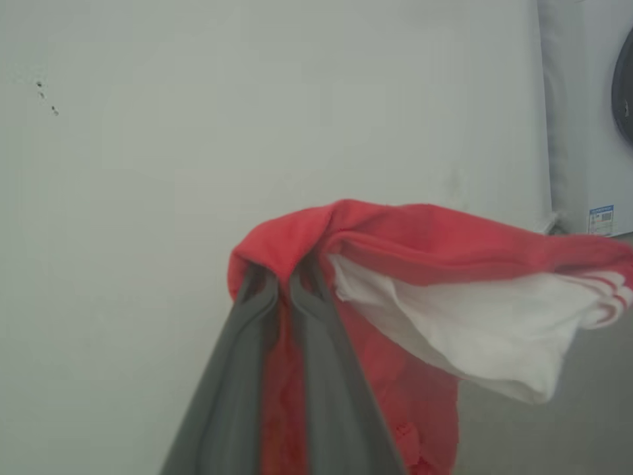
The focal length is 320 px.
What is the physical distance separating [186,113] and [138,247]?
223 mm

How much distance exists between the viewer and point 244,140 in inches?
20.11

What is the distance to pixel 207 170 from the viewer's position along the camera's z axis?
49.0 centimetres

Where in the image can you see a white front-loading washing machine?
(631, 125)

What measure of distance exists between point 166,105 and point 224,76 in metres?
0.10

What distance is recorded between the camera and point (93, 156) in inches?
16.19

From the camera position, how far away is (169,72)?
1.417ft

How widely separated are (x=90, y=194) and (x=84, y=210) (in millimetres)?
30

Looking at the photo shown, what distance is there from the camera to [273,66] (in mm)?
508

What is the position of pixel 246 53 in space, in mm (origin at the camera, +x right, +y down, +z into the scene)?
(-106, -279, 472)

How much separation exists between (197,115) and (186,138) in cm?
3.8

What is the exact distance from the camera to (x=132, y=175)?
1.439 feet

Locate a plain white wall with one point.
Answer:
[143, 198]

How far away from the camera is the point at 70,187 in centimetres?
42.9

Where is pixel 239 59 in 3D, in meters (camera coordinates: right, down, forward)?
(-0.116, -0.269, 0.471)

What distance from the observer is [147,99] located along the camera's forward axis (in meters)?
0.43
